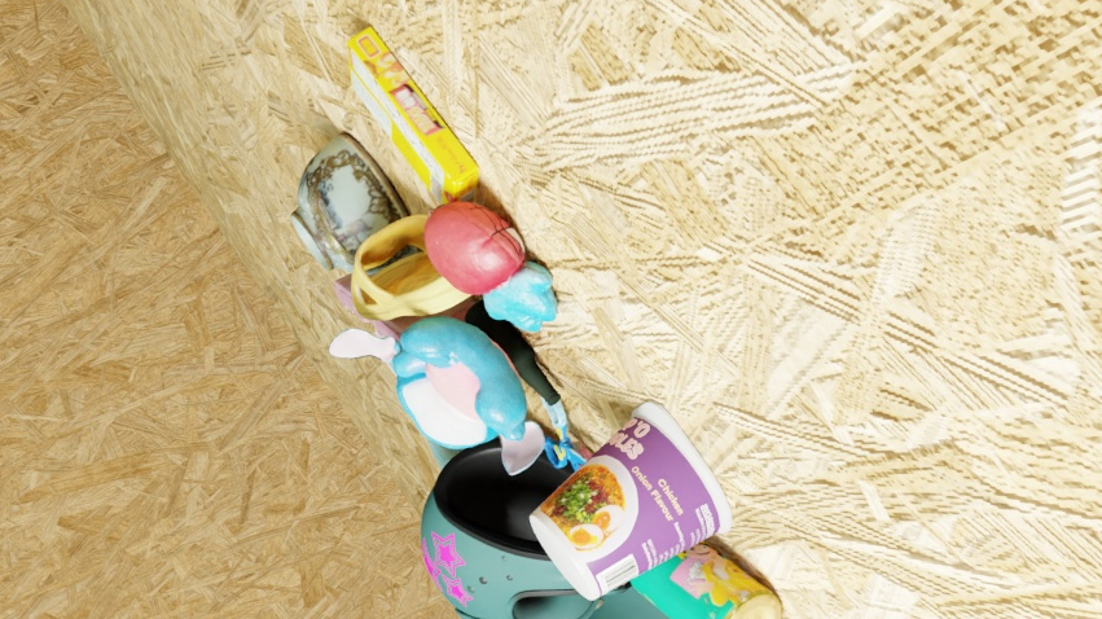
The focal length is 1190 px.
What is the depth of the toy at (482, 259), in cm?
95.8
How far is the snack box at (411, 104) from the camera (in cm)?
97.3
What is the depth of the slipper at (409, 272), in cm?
112.0
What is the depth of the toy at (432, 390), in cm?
110.1
